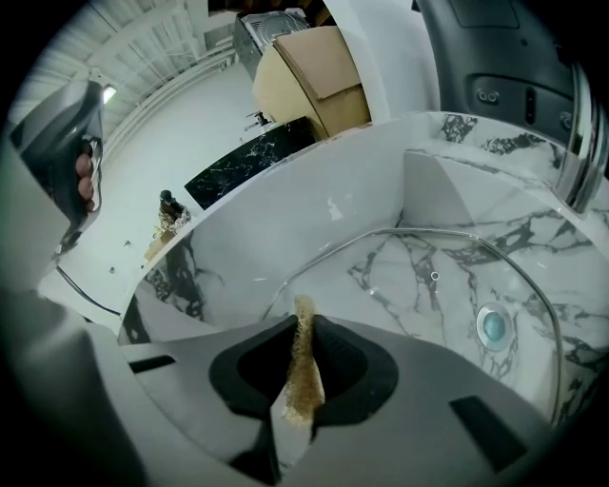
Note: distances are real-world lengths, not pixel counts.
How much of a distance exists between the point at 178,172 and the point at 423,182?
3336mm

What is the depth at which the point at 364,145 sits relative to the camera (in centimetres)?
11.4

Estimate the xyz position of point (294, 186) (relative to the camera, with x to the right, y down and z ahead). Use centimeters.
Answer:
(-0.9, -4.6, 11.0)

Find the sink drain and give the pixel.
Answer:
(492, 325)

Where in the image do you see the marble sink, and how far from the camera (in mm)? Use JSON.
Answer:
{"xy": [286, 219], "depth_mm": 123}

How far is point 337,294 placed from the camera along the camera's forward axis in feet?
0.617

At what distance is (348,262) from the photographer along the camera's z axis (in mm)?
201

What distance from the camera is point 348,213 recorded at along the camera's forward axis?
0.498 feet

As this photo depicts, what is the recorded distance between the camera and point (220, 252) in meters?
0.109

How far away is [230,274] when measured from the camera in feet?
0.404

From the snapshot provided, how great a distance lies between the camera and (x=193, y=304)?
0.119 meters

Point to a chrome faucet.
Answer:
[582, 133]

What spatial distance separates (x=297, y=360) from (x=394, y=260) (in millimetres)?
181

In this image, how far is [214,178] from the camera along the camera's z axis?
1.375 feet

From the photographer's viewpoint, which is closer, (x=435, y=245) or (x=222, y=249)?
(x=222, y=249)

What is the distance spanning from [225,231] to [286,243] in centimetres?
5.5

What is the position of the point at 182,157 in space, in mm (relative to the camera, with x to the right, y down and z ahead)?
(-2225, -1579, 1875)

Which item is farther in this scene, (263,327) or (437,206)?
(437,206)

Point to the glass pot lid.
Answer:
[420, 285]

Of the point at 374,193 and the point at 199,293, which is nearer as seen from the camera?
the point at 199,293

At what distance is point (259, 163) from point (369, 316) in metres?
0.543
